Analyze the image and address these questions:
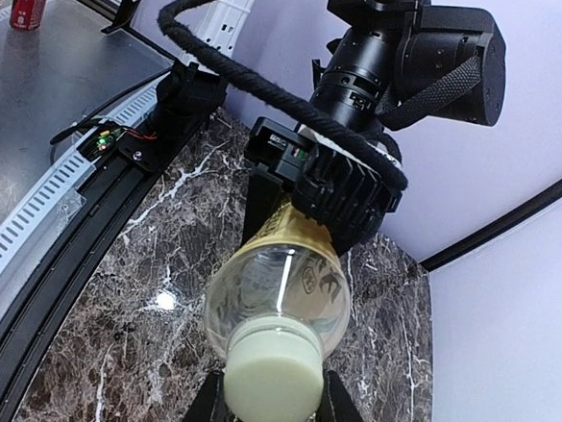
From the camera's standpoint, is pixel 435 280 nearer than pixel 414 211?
No

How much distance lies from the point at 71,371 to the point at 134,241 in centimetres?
18.1

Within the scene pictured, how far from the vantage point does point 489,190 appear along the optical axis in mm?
701

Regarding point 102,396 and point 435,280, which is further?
point 435,280

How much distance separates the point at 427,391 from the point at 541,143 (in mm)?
612

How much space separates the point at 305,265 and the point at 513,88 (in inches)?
26.28

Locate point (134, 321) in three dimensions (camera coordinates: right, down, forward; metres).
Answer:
(-0.169, 0.128, 0.342)

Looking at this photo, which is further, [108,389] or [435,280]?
[435,280]

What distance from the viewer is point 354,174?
0.116 m

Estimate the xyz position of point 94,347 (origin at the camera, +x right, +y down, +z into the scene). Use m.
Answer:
(-0.202, 0.147, 0.296)

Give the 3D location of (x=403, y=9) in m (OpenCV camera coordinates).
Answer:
(0.084, -0.138, 0.187)

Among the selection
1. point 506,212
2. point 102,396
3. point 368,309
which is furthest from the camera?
point 506,212

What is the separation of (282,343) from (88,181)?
404mm

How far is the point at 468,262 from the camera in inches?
31.08

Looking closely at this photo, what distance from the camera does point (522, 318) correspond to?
0.565 meters

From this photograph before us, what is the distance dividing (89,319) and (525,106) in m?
0.833

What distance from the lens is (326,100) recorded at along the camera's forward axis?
20.1cm

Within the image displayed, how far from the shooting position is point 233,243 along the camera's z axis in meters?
0.494

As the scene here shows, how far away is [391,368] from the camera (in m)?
0.565

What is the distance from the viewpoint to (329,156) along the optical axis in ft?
0.399

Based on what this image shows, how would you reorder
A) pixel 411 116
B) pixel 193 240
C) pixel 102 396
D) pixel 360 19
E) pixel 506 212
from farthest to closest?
pixel 506 212 → pixel 193 240 → pixel 102 396 → pixel 360 19 → pixel 411 116

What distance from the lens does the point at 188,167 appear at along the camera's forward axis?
0.514 meters

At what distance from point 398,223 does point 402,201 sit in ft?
0.249
